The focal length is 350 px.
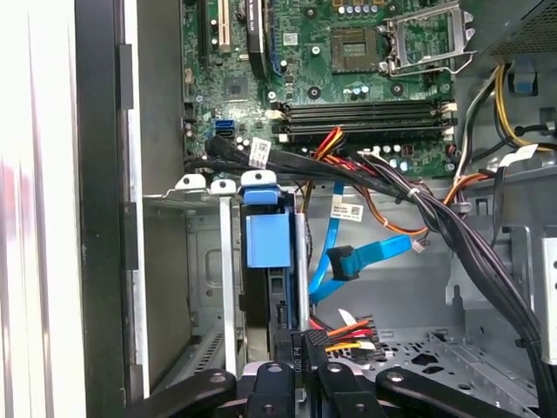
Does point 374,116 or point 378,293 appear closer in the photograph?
point 374,116

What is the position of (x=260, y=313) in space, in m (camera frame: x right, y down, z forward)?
(-0.008, 0.051, 0.175)

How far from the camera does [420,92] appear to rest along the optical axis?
0.310 m

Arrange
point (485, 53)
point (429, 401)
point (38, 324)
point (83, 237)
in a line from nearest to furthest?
point (429, 401) → point (83, 237) → point (485, 53) → point (38, 324)

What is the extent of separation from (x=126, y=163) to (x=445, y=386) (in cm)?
15.4

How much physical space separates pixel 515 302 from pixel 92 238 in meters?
0.227

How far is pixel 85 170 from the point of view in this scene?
157 mm

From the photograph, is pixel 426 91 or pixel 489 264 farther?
pixel 426 91

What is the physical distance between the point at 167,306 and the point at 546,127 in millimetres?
363

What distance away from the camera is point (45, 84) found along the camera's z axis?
338 millimetres

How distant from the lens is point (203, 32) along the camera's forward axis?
30.9 cm

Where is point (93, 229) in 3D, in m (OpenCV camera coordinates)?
(-0.083, 0.008, 0.156)

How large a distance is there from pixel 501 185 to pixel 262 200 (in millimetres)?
175

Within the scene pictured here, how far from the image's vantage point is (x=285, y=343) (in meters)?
0.144

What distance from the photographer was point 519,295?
0.199m

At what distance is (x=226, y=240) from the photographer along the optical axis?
0.571 ft

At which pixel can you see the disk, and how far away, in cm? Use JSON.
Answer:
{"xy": [267, 239], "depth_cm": 17.1}

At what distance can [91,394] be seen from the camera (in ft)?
0.505
